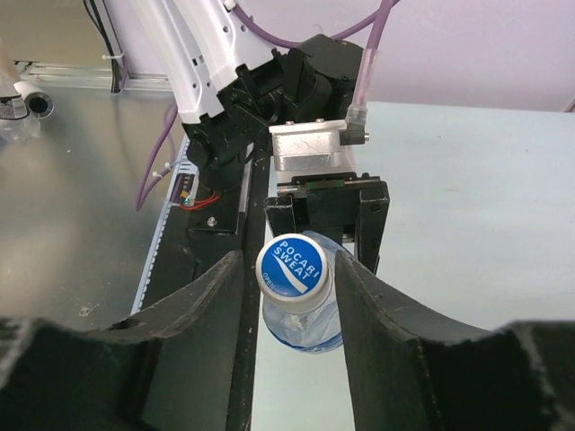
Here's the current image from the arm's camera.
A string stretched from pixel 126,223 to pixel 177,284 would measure 13.9 cm.
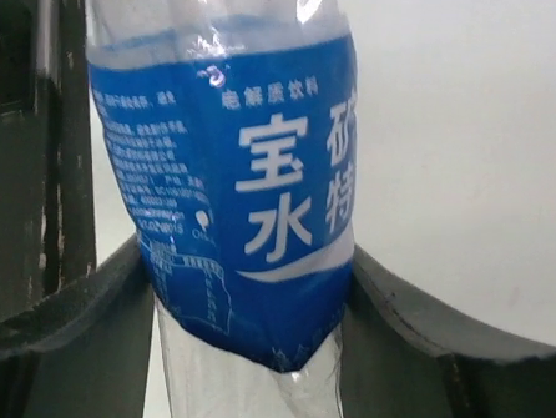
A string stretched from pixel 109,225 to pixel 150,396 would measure 11.5 cm.
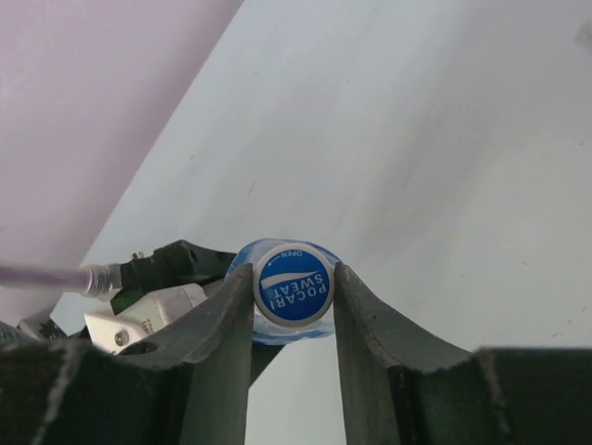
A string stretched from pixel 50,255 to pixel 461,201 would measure 64.0 cm.
